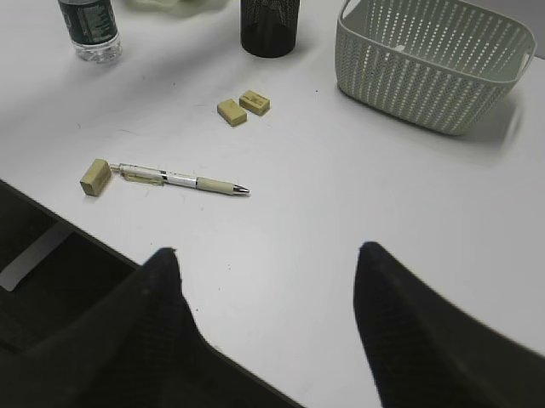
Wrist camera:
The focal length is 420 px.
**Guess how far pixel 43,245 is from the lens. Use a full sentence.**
The distance from the camera to pixel 43,245 is 1216 mm.

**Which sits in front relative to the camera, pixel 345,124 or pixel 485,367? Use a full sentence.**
Comparing pixel 345,124 and pixel 485,367, the smaller distance from the camera belongs to pixel 485,367.

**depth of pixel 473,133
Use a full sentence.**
Pixel 473,133 sits 496 mm from the camera.

